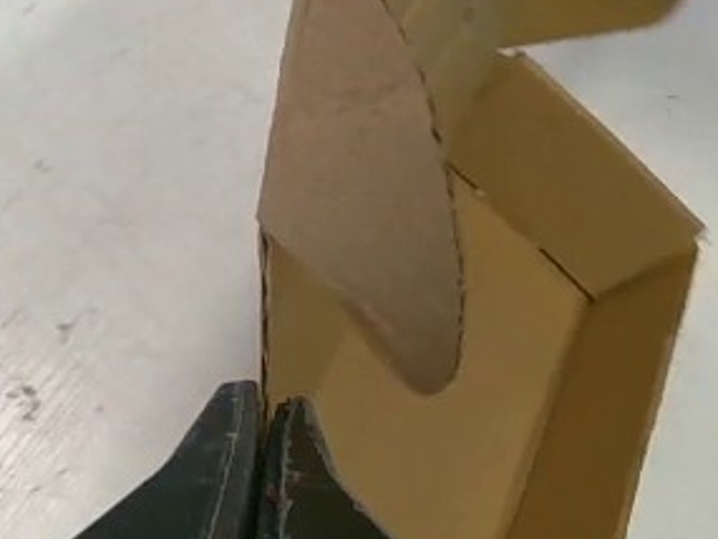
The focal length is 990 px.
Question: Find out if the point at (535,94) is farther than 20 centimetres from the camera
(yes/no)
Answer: yes

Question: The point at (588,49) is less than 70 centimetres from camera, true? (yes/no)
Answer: yes

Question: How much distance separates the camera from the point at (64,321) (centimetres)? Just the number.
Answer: 32.6

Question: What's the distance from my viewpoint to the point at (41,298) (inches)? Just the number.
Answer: 12.8

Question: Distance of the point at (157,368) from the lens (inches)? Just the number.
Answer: 13.0

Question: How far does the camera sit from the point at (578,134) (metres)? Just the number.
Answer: 0.328

